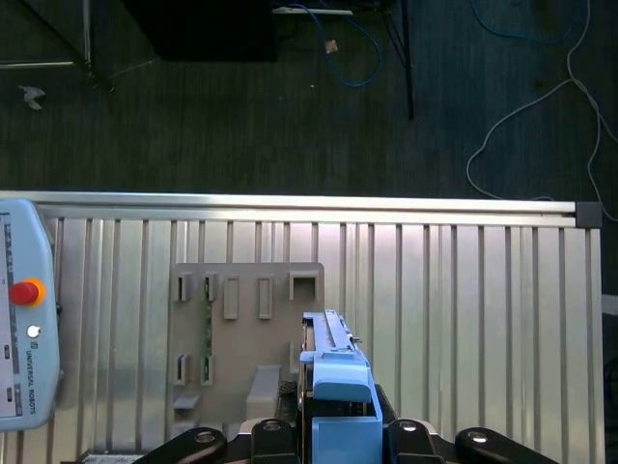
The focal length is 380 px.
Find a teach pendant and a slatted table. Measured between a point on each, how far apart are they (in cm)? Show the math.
Teach pendant: pixel (21, 330), depth ≈ 48.2 cm
Slatted table: pixel (483, 320), depth ≈ 54.2 cm
Gap across the image ≈ 61.5 cm
Depth gap = 54.2 - 48.2 = 6.0 cm
Total distance = √(gap across the image² + depth gap²) = √(61.5² + 6.0²) = 61.8 cm
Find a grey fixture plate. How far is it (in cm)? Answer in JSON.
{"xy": [242, 338], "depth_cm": 51.9}
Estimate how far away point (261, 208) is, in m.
0.541
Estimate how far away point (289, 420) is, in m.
0.118
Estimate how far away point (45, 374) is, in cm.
47.9
